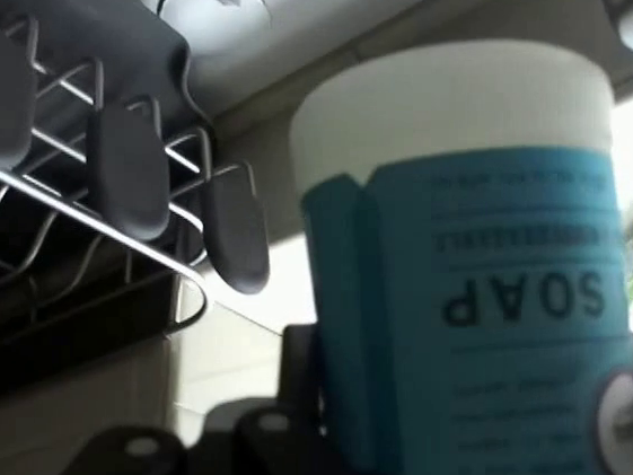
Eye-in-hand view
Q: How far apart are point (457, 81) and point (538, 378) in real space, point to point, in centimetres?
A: 5.0
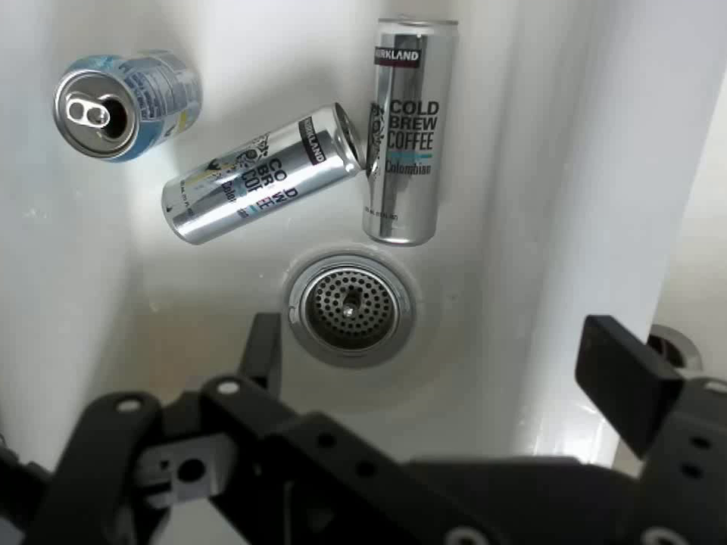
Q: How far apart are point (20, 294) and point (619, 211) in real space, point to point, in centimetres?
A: 31.1
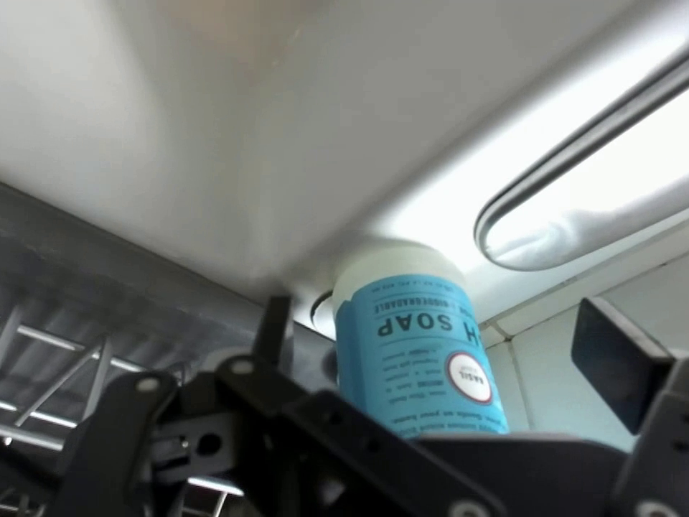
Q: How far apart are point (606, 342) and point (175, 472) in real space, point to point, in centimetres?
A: 11.3
